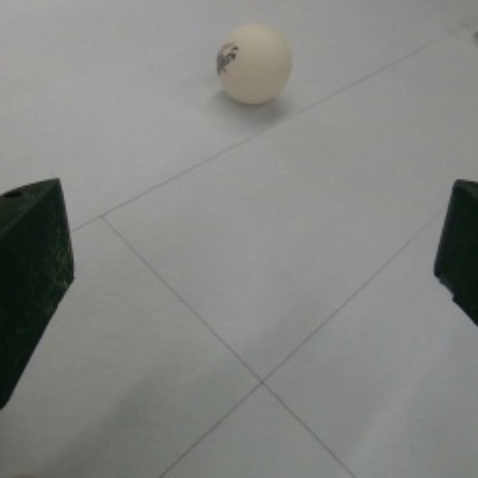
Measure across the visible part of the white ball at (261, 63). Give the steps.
Real size ≈ 3.8 cm
Opposite edges: (218, 63), (291, 63)
Size in pixels = 291 - 218 = 73 px
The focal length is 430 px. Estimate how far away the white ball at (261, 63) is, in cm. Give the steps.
Distance = focal length * real size / size in pixels = 430 * 3.8 / 73 = 22.4 cm
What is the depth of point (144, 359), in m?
0.14
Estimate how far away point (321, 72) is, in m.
0.27
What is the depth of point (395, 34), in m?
0.32
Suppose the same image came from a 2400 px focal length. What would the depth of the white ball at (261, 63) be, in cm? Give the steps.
Distance = focal length * real size / size in pixels = 2400 * 3.8 / 73 = 124.9 cm
